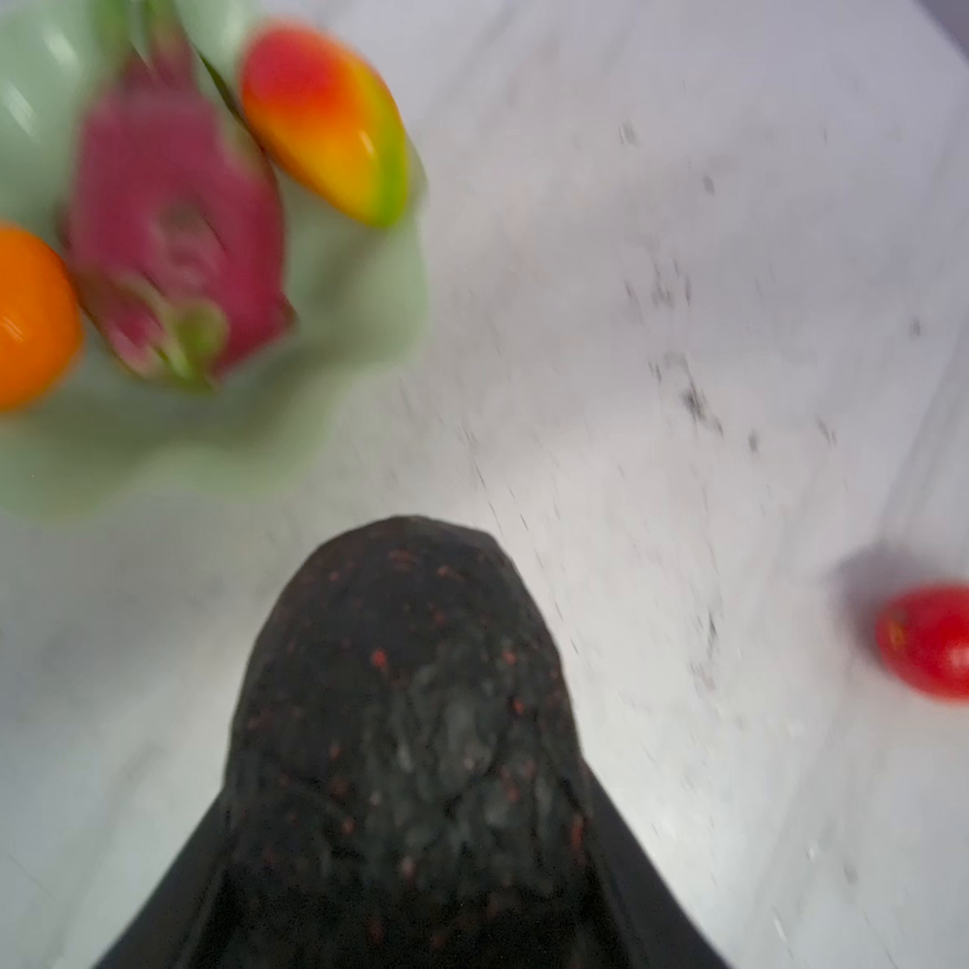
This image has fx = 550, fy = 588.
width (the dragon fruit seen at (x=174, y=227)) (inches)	3
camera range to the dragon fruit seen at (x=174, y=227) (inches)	7
